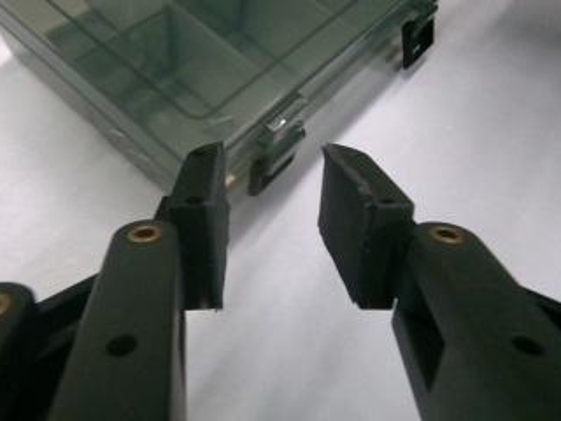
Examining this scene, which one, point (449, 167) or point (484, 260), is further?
point (449, 167)

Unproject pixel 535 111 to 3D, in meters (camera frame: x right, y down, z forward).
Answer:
(0.145, -0.057, 0.227)

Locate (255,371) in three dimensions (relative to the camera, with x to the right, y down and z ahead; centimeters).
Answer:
(-0.9, 5.8, 13.7)

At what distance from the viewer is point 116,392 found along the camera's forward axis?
4.6 cm

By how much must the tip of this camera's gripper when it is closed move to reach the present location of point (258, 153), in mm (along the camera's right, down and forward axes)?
(-5, -17, 37)

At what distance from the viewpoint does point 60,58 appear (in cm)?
12.9

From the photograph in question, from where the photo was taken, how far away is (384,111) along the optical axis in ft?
0.67

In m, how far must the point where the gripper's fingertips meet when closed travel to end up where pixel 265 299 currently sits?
0.06

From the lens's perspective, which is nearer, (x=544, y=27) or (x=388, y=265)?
(x=388, y=265)

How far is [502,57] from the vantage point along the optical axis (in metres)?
0.24

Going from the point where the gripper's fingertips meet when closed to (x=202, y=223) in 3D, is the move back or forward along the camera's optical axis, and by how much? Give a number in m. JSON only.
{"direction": "back", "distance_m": 0.029}

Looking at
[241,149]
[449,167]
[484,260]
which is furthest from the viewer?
[449,167]

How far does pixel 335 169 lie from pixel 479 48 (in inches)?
7.79

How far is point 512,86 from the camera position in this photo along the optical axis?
232 millimetres

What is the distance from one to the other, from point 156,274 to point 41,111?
0.464ft

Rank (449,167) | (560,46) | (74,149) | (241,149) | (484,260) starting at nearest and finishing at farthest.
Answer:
(484,260) → (241,149) → (74,149) → (449,167) → (560,46)

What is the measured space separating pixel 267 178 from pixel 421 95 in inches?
4.29

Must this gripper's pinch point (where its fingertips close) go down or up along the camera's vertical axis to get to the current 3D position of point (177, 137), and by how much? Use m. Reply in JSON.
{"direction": "up", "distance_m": 0.019}

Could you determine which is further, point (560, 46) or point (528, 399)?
point (560, 46)

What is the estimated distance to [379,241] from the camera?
8.3 cm

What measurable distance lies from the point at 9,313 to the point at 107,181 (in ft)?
0.36

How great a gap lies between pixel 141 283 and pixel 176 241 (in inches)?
0.54

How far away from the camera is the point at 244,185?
0.17 m

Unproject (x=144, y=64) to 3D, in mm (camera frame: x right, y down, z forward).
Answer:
(-50, -54, 136)

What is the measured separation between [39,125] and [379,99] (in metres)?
0.17

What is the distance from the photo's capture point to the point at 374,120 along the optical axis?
0.655 feet

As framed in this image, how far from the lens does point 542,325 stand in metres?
0.06
